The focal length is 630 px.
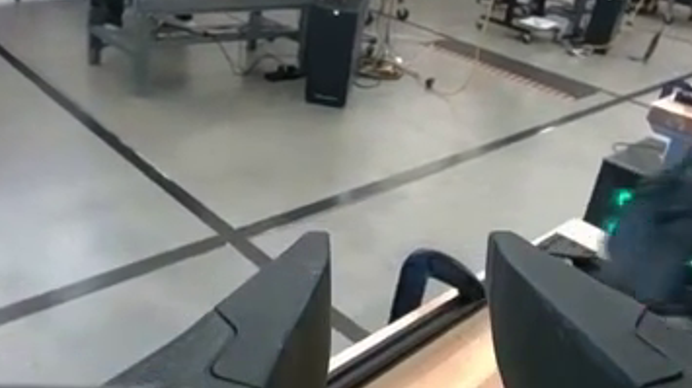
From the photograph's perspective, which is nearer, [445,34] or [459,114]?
[459,114]

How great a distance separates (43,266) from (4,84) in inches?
69.78

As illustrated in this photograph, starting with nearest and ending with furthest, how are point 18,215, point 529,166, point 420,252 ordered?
point 420,252
point 18,215
point 529,166

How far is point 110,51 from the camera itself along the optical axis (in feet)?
13.36

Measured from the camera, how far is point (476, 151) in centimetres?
351.1

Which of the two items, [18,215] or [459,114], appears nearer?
[18,215]

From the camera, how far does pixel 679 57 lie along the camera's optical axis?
586.6 centimetres

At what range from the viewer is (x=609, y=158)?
219.9 centimetres

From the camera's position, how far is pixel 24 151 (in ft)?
9.09

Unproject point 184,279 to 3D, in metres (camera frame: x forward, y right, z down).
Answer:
(2.142, -0.539, 0.283)

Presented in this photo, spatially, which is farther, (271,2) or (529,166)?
(271,2)

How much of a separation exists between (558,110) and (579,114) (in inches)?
6.41

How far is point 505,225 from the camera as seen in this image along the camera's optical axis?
9.223 ft

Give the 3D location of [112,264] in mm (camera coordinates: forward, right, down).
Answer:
(2152, -785, 233)

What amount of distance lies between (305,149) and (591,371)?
317.3 centimetres

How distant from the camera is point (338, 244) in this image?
246.8cm

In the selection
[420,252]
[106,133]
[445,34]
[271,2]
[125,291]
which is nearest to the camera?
[420,252]

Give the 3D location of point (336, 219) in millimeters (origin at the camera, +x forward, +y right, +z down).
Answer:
(2642, -39, 102)

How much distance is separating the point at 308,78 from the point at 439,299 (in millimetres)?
3252

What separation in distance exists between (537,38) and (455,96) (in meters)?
2.17

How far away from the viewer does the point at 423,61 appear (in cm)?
498.4

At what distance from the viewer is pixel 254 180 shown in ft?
9.39

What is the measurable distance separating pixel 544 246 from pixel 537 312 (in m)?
0.77
